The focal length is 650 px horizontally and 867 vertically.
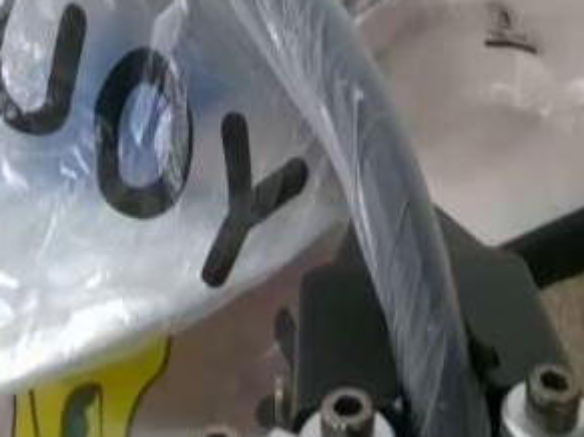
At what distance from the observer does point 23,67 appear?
14.0 cm

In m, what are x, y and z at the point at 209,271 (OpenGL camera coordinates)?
(-0.017, -0.008, -0.136)

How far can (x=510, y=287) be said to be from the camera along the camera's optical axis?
11.0 cm

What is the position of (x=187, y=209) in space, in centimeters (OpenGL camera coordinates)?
(-2.1, 0.1, -13.6)

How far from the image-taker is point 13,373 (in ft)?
0.494

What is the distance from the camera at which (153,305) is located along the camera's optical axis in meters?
0.139

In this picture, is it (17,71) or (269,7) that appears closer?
(269,7)

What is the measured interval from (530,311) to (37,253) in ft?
0.340

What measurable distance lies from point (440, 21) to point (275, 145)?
28.0cm

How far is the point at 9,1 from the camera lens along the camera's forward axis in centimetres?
14.0

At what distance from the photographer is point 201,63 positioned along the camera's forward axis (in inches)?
5.19

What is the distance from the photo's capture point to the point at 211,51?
0.131 meters

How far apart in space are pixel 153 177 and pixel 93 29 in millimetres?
25

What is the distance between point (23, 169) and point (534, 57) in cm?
28.8

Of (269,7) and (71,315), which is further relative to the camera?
(71,315)

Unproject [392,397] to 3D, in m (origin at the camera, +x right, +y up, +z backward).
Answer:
(0.015, -0.020, -0.095)

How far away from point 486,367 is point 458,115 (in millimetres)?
337

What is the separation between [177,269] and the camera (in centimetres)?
13.7

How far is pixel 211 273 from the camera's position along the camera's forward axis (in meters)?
0.135

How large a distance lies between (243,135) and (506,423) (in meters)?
0.068
